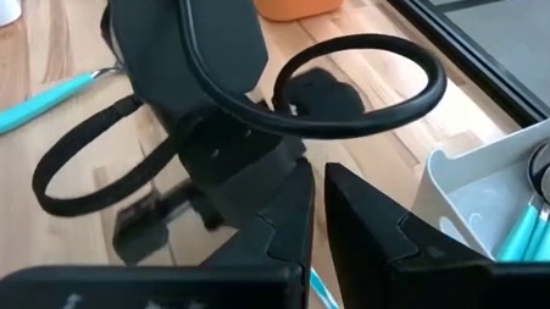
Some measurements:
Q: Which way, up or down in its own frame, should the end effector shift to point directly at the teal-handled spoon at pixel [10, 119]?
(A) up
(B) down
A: (B) down
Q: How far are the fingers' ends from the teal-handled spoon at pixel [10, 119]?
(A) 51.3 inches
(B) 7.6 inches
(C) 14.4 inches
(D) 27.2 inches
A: (C) 14.4 inches
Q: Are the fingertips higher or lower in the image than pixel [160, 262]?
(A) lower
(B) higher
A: (B) higher
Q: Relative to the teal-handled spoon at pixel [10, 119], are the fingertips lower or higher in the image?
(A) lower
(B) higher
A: (A) lower
